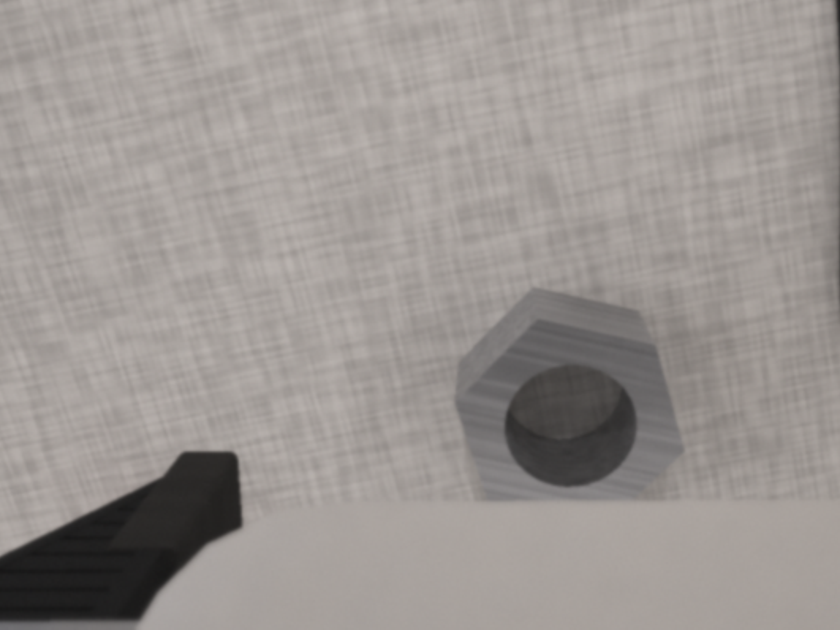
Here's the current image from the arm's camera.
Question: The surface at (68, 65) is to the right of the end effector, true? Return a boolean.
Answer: false

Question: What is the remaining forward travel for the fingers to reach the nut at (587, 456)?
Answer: about 2.9cm

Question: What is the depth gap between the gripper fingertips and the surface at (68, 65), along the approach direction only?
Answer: about 3.5cm

